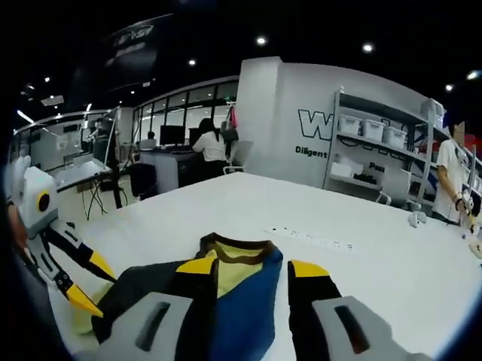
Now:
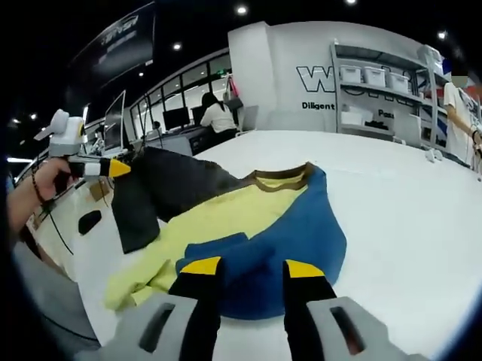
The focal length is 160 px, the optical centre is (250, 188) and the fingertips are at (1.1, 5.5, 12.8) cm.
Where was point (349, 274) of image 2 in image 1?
[271, 360]
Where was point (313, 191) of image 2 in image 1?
[264, 273]
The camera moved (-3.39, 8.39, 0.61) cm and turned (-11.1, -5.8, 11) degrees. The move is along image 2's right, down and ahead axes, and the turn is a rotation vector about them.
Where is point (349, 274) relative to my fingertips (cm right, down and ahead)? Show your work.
In image 1: (271, 360)
Lens distortion: noticeable, but triangulation still works here
Without the rotation = (271, 360) rotated by (11.1, 5.8, -11) degrees = (309, 300)
Shift in x = 309 - 349 = -40 px
Pixels from centre = 309 - 250 = 59 px
Depth = (focal length * move right - pixels from centre * move ahead) / shift = (160 * (-3.39) - 59 * 0.61) / (-40) = (-542.4 - 35.99) / (-40) = -578.39 / (-40) = 14.5 cm
Right of the camera: about 12.2 cm
Down from the camera: about 10.7 cm
From the fingertips = (right, down, depth) - fingertips = (12.2, 10.7, 14.5) - (1.1, 5.5, 12.8) = (11.1, 5.2, 1.7) cm
Between the fingers? no
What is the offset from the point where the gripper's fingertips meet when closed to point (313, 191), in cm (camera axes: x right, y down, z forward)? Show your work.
In image 1: (264, 273)
Lens distortion: too large to triangulate
Depth by eye: about 25.1 cm
Right of the camera: about 10.5 cm
Down from the camera: about 0.6 cm
From the fingertips = (right, down, depth) - fingertips = (10.5, 0.6, 25.1) - (1.1, 5.5, 12.8) = (9.4, -4.9, 12.3) cm
Between the fingers? no
